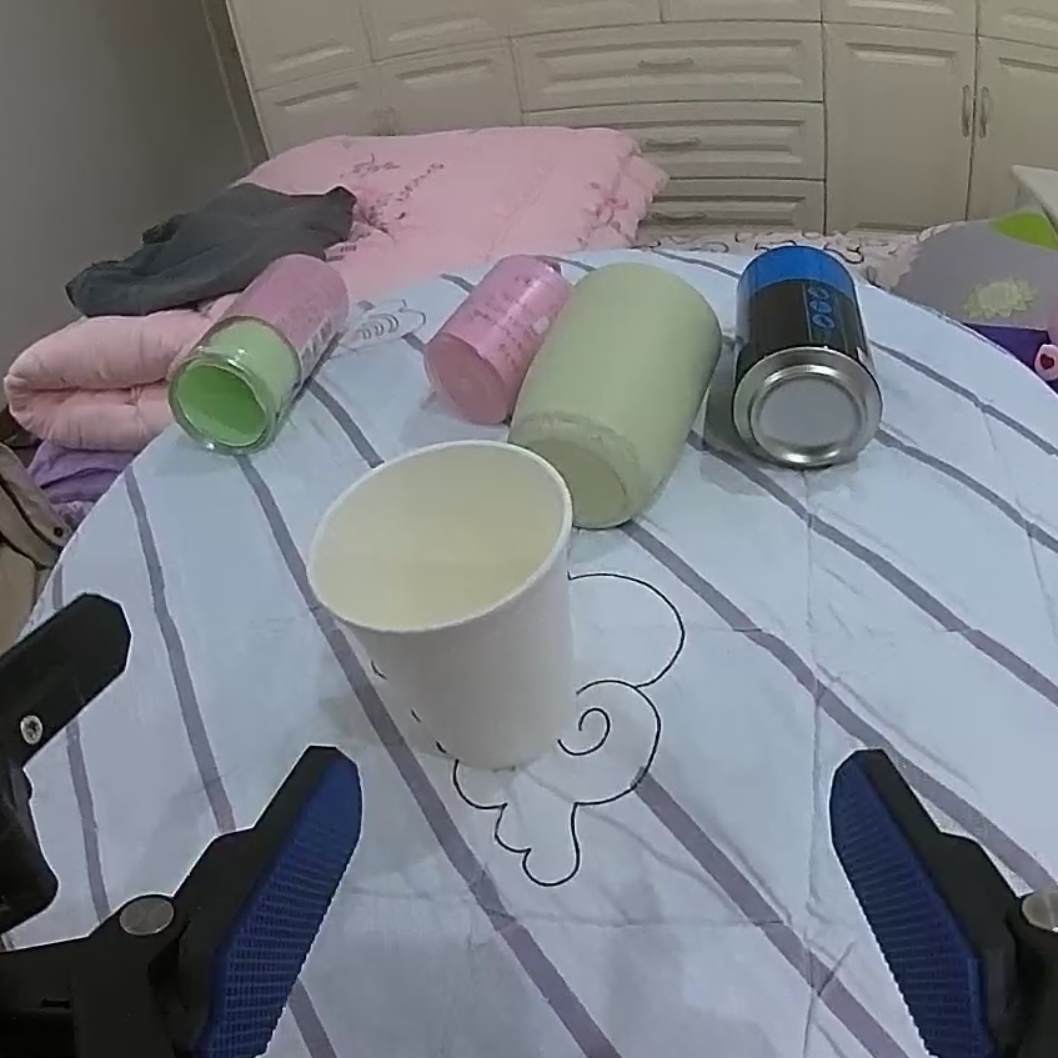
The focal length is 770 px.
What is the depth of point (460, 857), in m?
0.23
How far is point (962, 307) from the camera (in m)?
1.06
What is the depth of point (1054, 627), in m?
0.26
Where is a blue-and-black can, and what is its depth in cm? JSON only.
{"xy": [797, 364], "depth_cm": 30.6}
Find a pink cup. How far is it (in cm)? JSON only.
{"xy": [497, 325], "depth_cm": 36.4}
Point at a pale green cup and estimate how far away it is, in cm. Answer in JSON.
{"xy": [618, 389], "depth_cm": 30.1}
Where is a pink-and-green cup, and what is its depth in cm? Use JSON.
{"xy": [241, 364], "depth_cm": 37.6}
